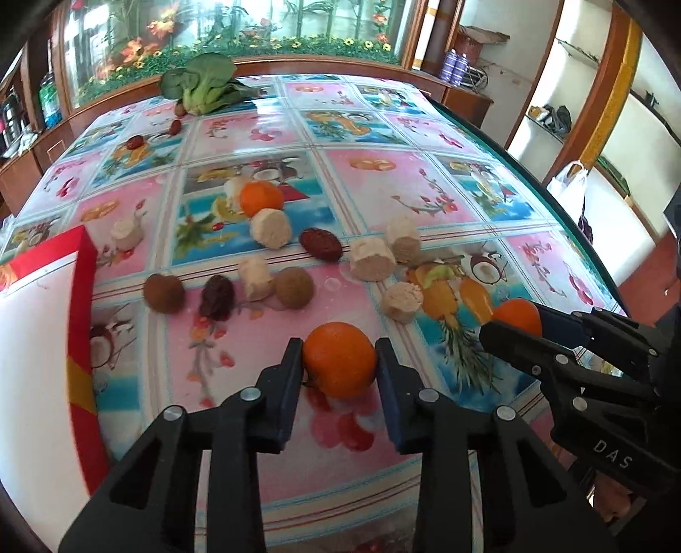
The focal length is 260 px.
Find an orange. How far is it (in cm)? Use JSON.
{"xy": [339, 360], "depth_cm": 9.8}
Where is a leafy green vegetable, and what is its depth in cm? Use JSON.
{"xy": [199, 85], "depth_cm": 26.6}
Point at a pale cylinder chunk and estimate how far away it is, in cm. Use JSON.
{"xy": [271, 227], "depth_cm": 15.7}
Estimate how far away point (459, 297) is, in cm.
16.9
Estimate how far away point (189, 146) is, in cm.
24.2
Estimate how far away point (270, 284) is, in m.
0.138
